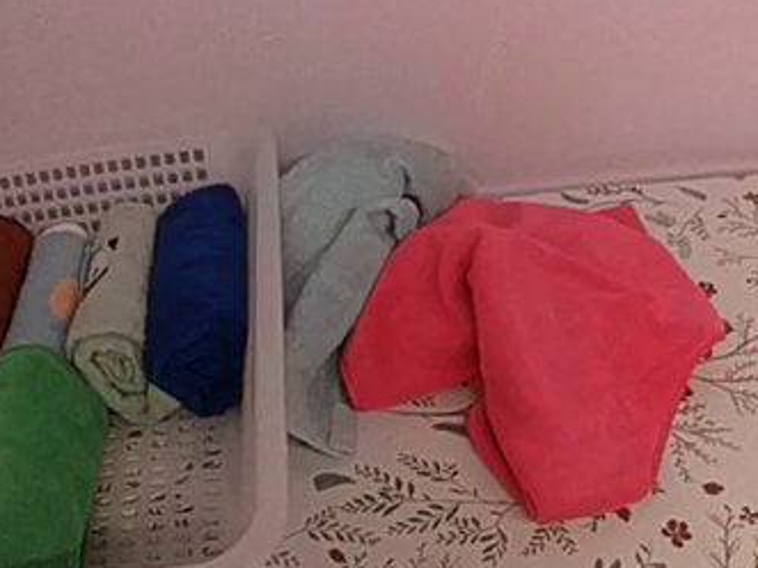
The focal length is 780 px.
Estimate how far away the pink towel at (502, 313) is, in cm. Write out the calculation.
Physical size ≈ 19.5 cm
Edge pixels: (399, 249), (671, 418)
Size in pixels = √((671 - 399)² + (418 - 249)²) = 320 px
Depth = focal length · physical size / size in pixels = 780 · 19.5 / 320 = 47.5 cm
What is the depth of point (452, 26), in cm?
55.3
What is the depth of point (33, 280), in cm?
45.1
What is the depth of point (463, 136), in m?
0.62
